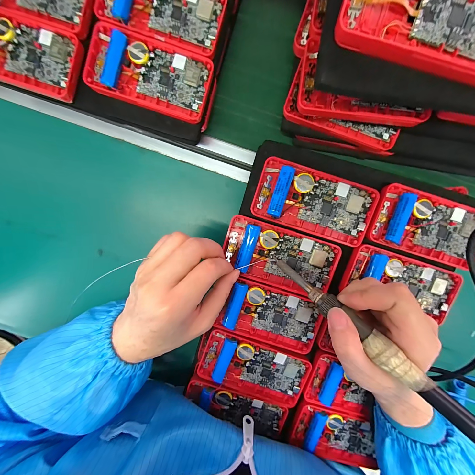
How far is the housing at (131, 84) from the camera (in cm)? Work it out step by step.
Edge pixels: (87, 53), (209, 95)
Physical span ≈ 13.1 cm
Apparent span = sqrt((209 - 87)^2 + (95 - 53)^2) = 129 px
Focal length ≈ 200 px
Distance = focal length * physical span / apparent span = 200 * 13.1 / 129 = 20.3 cm
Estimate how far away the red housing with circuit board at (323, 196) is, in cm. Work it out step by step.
Edge pixels: (257, 184), (370, 220)
Physical span ≈ 12.1 cm
Apparent span = sqrt((370 - 257)^2 + (220 - 184)^2) = 119 px
Distance = focal length * physical span / apparent span = 200 * 12.1 / 119 = 20.3 cm
